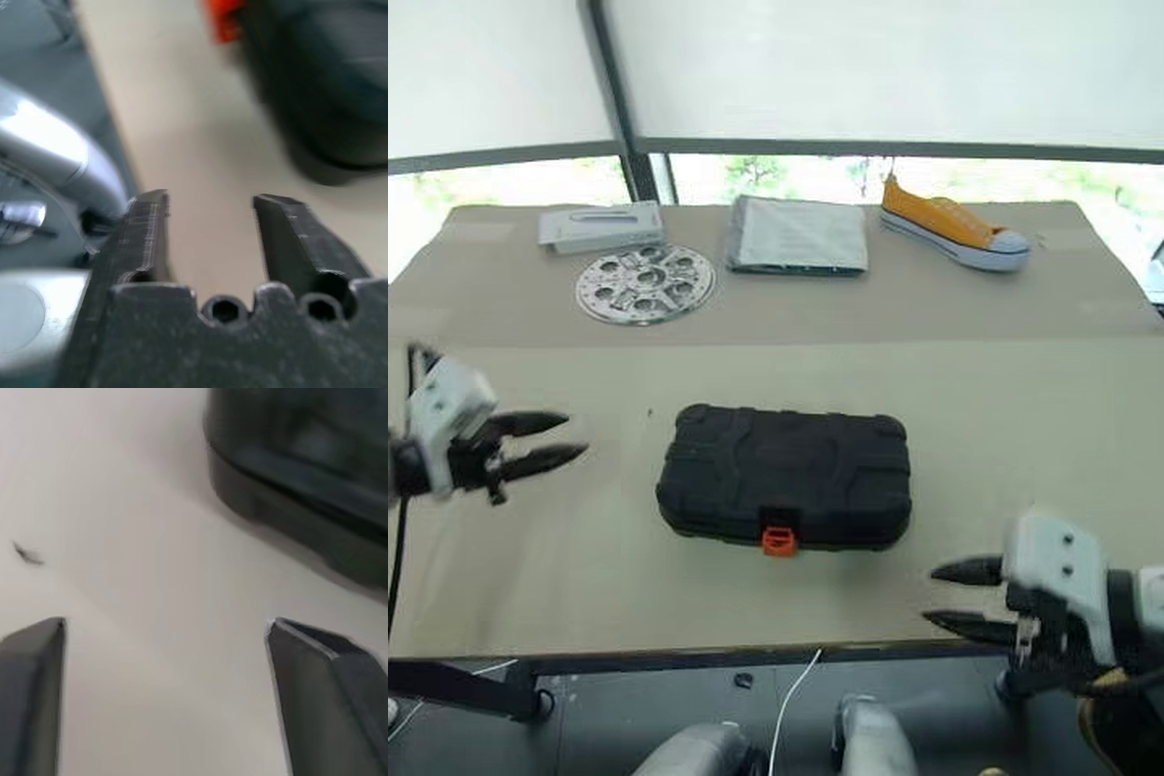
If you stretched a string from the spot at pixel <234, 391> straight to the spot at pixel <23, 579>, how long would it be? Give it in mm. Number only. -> 90
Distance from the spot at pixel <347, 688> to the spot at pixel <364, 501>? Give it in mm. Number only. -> 108
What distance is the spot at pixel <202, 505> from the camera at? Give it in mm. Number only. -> 207
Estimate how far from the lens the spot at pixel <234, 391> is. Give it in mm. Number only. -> 180
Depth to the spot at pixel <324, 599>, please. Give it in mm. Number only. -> 186
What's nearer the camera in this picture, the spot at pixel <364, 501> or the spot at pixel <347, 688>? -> spot at pixel <347, 688>
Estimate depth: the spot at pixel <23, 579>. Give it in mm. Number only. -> 194
